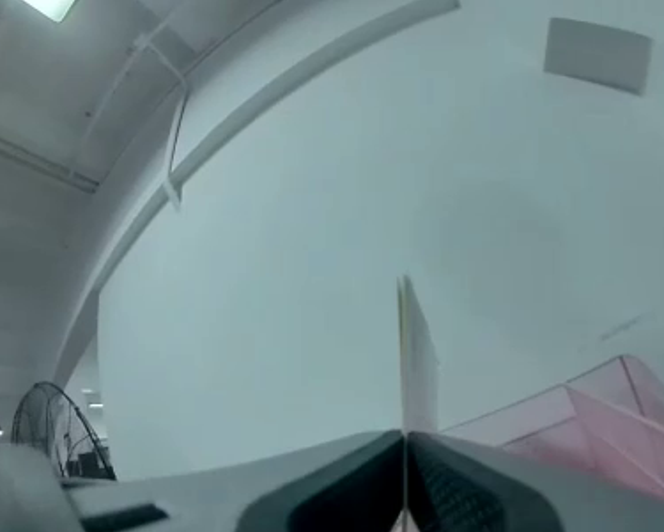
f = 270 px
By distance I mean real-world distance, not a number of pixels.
[INFO] the point at (466, 64) to the point at (193, 229) straight line: 933 millimetres
[INFO] farther from lens, the point at (586, 210) or the point at (374, 57): the point at (374, 57)
[INFO] distance camera to the point at (526, 75): 438 millimetres
[INFO] nearest to cam (the point at (466, 64)|the point at (193, 229)): the point at (466, 64)
[INFO] the point at (339, 229) range from camera: 566 millimetres
[INFO] the point at (381, 112) depth (from camera): 615 millimetres
[INFO] d(the point at (374, 57), the point at (526, 75)): 451 millimetres
